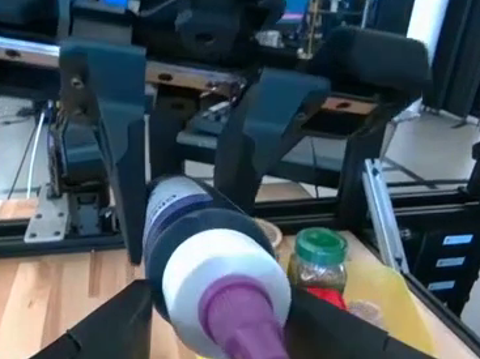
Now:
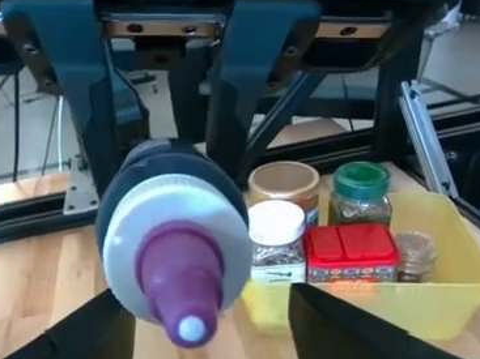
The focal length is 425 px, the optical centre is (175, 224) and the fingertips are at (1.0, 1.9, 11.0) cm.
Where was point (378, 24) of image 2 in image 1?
[367, 103]
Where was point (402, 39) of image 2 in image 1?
[380, 120]
